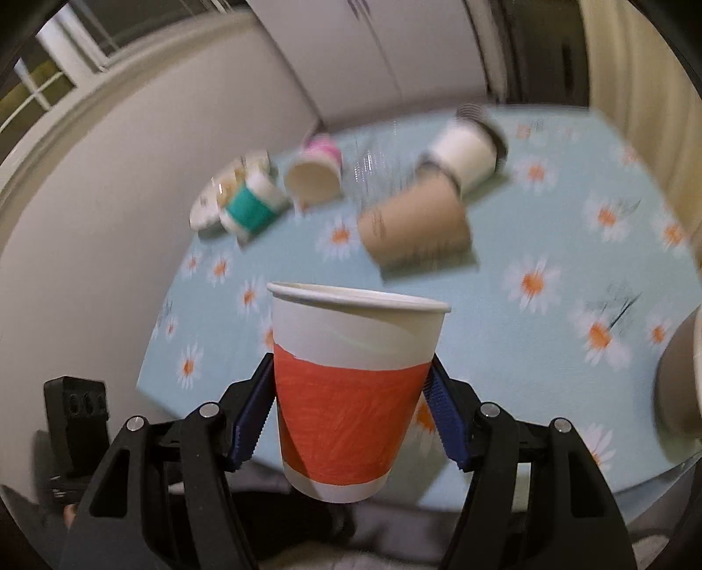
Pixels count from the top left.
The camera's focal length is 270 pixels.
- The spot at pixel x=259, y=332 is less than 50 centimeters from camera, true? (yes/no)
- yes
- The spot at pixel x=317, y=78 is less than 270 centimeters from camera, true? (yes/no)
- yes
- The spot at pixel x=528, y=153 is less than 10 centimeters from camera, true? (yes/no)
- no
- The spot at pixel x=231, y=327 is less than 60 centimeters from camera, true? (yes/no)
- yes
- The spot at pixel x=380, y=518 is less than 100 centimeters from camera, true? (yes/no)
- yes
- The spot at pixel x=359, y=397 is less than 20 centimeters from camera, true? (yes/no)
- yes
